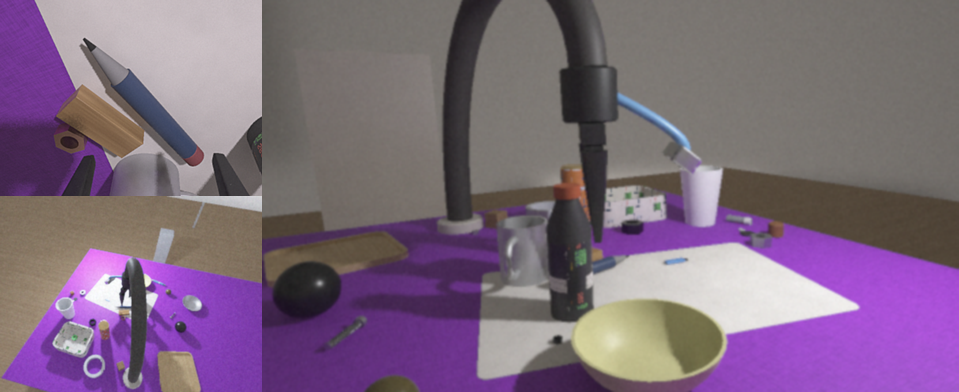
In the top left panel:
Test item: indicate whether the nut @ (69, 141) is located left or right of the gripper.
Confirmed: left.

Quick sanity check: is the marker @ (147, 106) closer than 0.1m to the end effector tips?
yes

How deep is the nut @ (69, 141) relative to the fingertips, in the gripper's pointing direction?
5.9cm forward.

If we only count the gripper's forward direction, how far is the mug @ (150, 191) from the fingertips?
That'd be 1.9cm.

